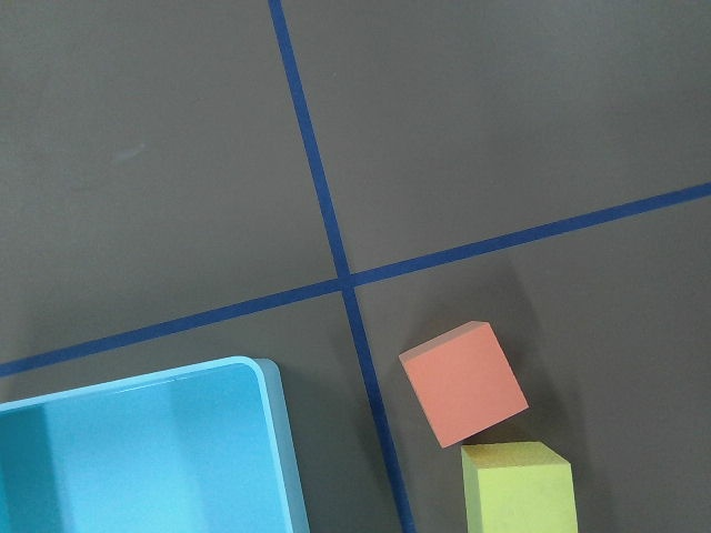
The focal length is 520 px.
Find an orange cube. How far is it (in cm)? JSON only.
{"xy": [464, 385], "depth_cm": 33.6}
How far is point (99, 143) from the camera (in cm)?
41.3
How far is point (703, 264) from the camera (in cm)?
39.9
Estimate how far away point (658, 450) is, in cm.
39.0
